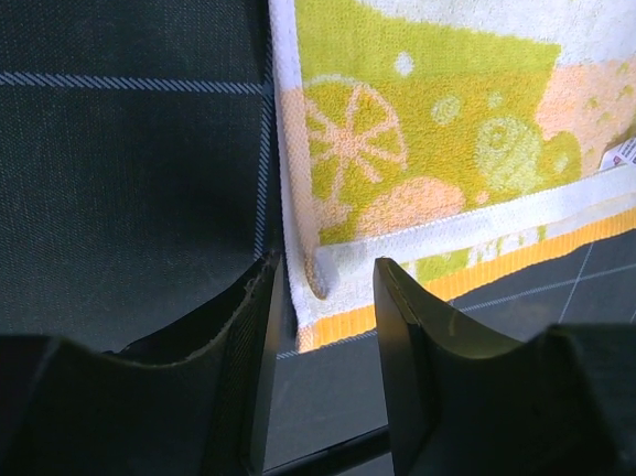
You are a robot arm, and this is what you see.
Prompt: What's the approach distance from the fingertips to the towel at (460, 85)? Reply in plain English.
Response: Approx. 0.054 meters.

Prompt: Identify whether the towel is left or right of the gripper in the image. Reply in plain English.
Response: My answer: right.

